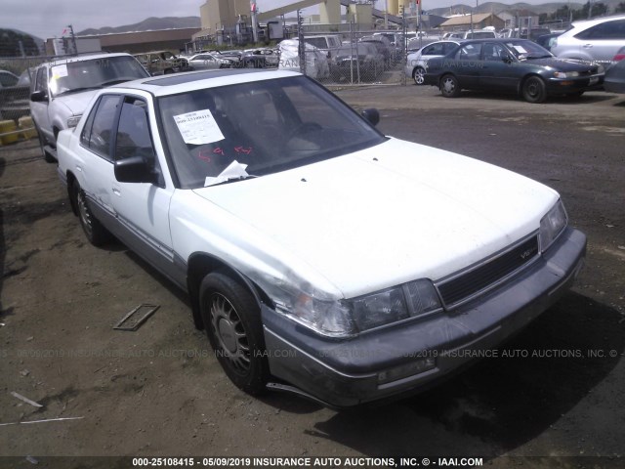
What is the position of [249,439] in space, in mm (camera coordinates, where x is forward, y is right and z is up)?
(2730, -322, -1046)

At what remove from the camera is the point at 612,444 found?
2453mm

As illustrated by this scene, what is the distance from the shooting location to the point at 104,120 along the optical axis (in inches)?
179

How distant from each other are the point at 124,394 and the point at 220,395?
60 cm

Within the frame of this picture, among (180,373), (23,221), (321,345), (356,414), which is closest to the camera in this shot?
(321,345)

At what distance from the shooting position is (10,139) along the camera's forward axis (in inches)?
503

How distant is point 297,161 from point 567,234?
1.73m

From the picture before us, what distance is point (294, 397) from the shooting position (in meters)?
3.02

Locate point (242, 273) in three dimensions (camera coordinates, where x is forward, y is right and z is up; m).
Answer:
(2.71, -0.35, -0.20)

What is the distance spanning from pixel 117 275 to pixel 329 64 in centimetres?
1660

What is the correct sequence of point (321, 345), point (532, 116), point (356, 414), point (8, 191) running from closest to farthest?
1. point (321, 345)
2. point (356, 414)
3. point (8, 191)
4. point (532, 116)

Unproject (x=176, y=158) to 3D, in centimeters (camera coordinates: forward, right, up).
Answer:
(337, -86, 48)

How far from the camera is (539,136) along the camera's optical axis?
853 cm

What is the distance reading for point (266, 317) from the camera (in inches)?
102

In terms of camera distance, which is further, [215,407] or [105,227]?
[105,227]

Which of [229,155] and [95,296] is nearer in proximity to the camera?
[229,155]

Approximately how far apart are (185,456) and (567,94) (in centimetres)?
1173

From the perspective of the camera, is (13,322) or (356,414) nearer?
(356,414)

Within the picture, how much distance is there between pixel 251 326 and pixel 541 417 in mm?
1511

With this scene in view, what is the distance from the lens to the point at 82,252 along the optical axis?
549cm

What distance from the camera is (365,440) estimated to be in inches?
104

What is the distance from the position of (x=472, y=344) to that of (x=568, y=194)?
3870 mm

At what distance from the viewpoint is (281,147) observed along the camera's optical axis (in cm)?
361
